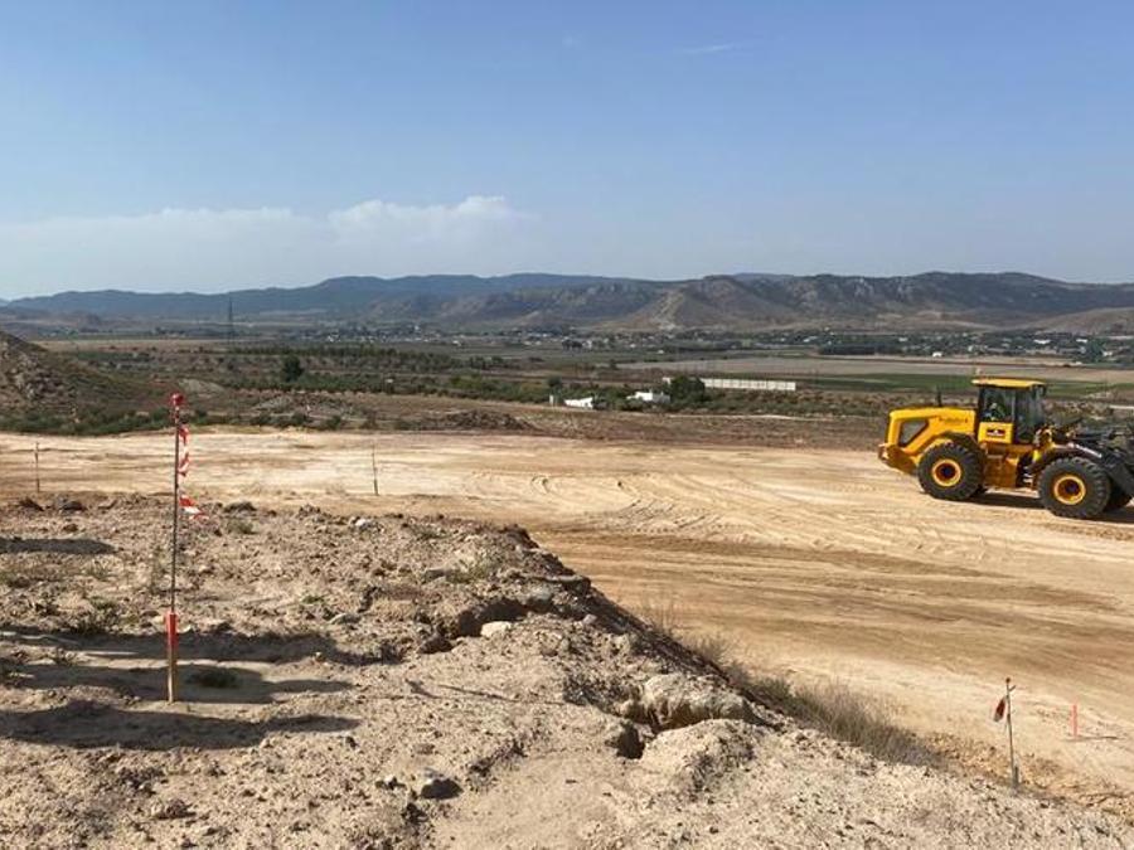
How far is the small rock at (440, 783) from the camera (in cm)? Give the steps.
Opposite edges: (414, 786), (461, 789)
Actual size ≈ 20.9 cm
Apparent size = √((461 - 414)² + (789 - 786)²) = 47 px
Focal length ≈ 1060 px
Distance = focal length · actual size / apparent size = 1060 · 20.9 / 47 = 471.4 cm
